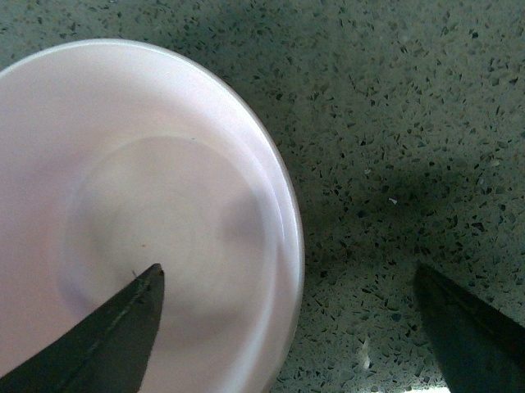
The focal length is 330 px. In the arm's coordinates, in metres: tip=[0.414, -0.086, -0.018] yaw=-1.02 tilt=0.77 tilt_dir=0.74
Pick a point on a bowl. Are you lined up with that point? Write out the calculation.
Bowl: at (137, 164)
Going straight down, the gripper lands at: (288, 273)
Offset right in the picture ≈ -0.064 m
Offset up in the picture ≈ 0.044 m
Picture right, in the arm's axes = (cos(yaw), sin(yaw)) = (cos(-1.02), sin(-1.02)) = (0.523, -0.852)
Picture up, in the arm's axes = (-sin(yaw), cos(yaw)) = (0.852, 0.523)
Move = offset right × picture right + offset up × picture up = -0.064 × (0.523, -0.852) + 0.044 × (0.852, 0.523) = (0.004, 0.078) m
Goal = tip + move = (0.414, -0.086) + (0.004, 0.078) = (0.418, -0.008) m
Distance to move = √(0.004² + 0.078²) = 0.078 m
Lined up (within 0.02 m)? 0.078 ≥ 0.02, so no
